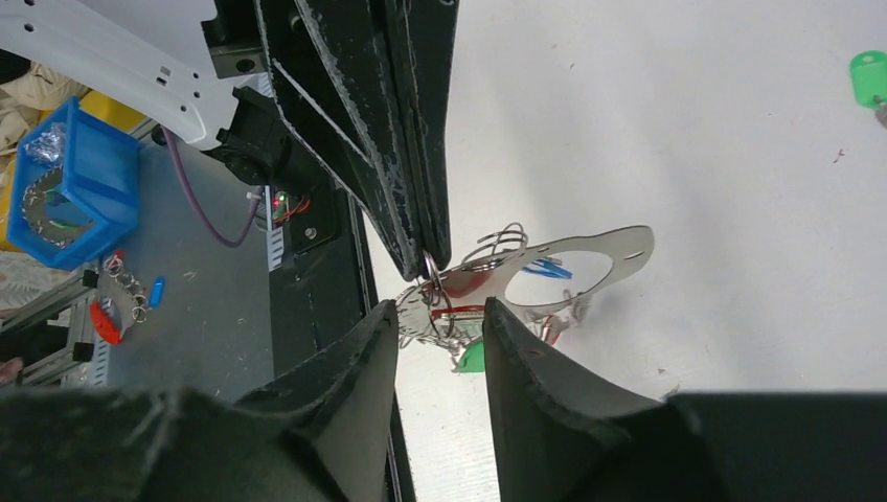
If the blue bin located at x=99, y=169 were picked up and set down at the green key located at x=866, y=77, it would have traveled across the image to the right.
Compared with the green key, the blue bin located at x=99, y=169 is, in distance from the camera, farther.
